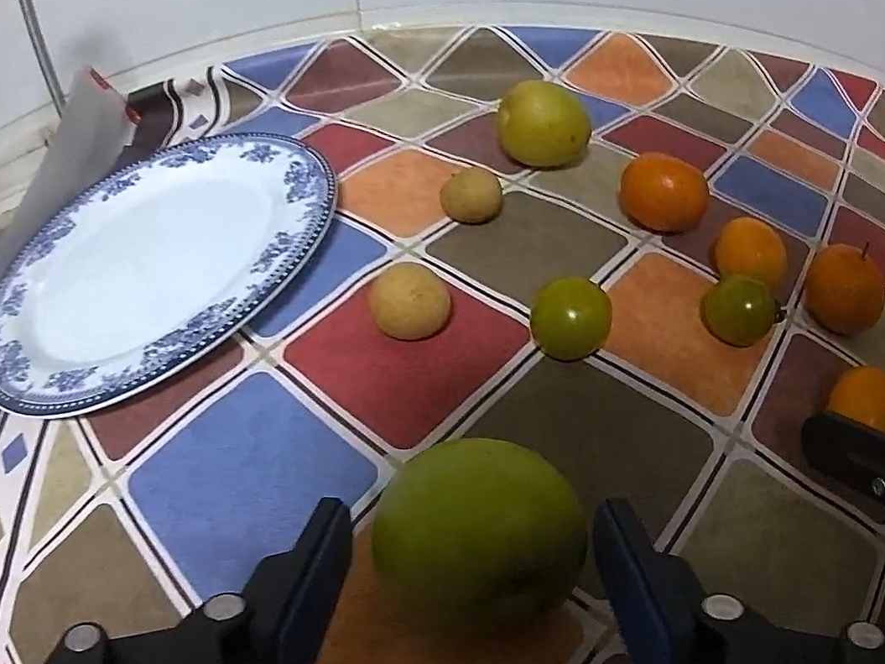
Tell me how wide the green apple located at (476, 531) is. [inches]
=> around 1.9 inches
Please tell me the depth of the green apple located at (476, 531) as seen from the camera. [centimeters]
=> around 9.9 centimeters
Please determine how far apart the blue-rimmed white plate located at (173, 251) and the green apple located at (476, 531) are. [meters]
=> around 0.221 meters
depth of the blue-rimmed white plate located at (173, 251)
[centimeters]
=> around 22.7 centimeters
